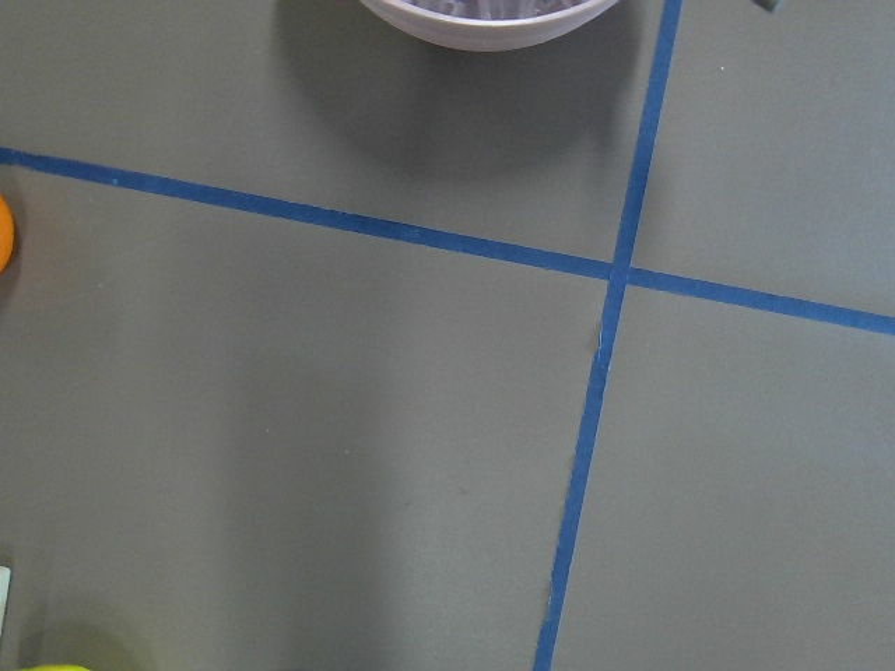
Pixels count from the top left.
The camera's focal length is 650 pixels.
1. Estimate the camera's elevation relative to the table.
36.7 cm
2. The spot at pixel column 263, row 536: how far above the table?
0.0 cm
